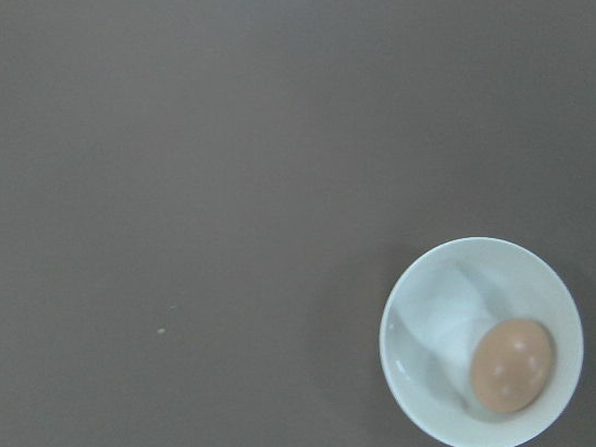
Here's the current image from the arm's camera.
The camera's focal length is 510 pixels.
Distance of the egg from the lens?
Answer:
30.4 cm
Measure longest side of the egg.
Answer:
5.9 cm
